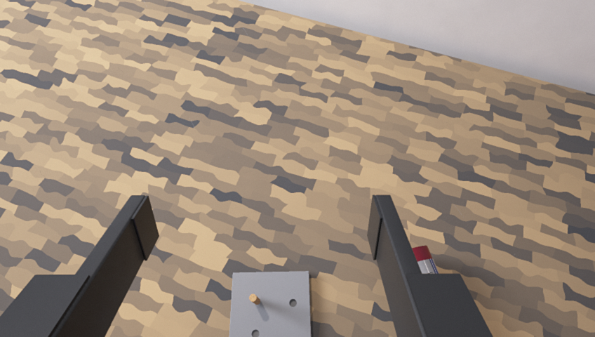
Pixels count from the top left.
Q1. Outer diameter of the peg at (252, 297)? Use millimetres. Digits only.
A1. 7

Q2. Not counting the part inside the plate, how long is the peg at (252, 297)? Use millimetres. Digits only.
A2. 44

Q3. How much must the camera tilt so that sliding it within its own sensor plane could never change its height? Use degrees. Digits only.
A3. 25

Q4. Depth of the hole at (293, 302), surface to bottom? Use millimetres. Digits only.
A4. 5

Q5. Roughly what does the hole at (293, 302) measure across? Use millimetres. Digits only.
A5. 9

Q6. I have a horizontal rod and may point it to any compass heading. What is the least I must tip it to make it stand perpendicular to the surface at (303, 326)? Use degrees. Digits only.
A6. 90

